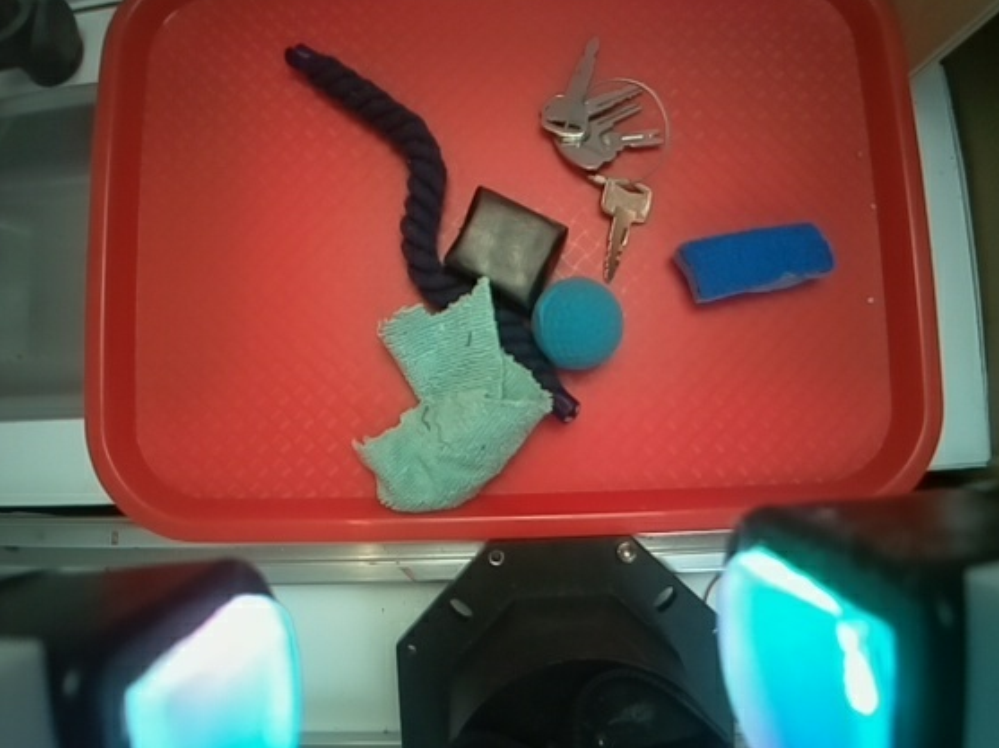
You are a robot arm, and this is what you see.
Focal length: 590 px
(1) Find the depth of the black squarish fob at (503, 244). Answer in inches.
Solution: Its depth is about 11 inches.
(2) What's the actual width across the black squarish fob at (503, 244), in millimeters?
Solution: It's about 45 millimeters across.
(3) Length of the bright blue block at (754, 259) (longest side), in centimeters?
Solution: Around 7 centimeters, longest side.
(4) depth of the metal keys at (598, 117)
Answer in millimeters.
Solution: The metal keys at (598, 117) sits about 294 millimeters away.
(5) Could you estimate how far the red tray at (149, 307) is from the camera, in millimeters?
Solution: 284 millimeters.
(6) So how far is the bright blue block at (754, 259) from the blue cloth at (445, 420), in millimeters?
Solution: Around 162 millimeters, point to point.
